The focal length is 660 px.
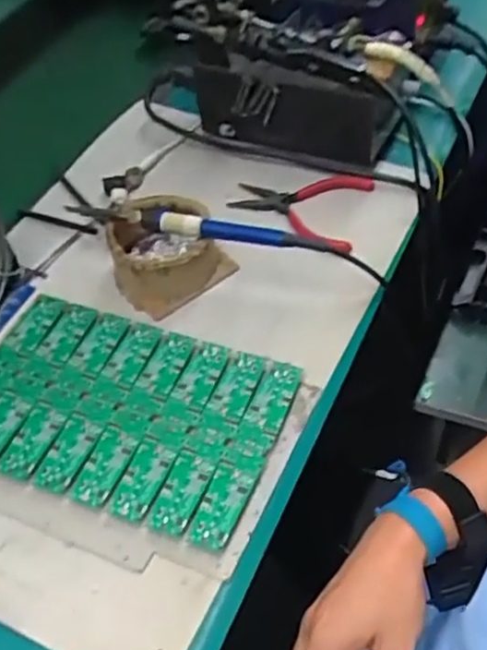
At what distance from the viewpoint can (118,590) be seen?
15.90 inches

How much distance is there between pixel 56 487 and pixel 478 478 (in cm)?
29.6

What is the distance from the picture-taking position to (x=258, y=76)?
61.6 cm

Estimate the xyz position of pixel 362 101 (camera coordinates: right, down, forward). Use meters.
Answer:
(0.102, -0.187, 0.572)

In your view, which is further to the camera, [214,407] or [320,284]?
[320,284]

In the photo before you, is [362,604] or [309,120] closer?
[362,604]

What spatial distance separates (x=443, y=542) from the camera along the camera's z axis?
17.62 inches

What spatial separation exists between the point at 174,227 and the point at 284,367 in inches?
5.63

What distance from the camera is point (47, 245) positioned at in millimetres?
627

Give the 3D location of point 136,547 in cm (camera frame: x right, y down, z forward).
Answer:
(-6.8, 14.2, 41.6)

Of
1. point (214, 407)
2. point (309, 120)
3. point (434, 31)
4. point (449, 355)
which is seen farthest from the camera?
point (449, 355)

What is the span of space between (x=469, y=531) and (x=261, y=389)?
0.590ft

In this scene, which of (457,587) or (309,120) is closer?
(457,587)

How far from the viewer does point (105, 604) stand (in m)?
0.40

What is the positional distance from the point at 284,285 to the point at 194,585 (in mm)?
254

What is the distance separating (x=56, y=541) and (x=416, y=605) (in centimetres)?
24.2

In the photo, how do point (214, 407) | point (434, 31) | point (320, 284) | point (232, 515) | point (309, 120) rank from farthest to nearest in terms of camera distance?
1. point (434, 31)
2. point (309, 120)
3. point (320, 284)
4. point (214, 407)
5. point (232, 515)

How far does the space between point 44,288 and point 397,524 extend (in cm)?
34.8

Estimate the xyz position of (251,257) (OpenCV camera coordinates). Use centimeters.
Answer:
(0.7, -5.6, 56.5)

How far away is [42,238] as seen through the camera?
62.5cm

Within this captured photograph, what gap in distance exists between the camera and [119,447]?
1.503 ft

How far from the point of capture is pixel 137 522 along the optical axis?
0.42 meters

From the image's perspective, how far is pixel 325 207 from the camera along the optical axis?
61.3 centimetres
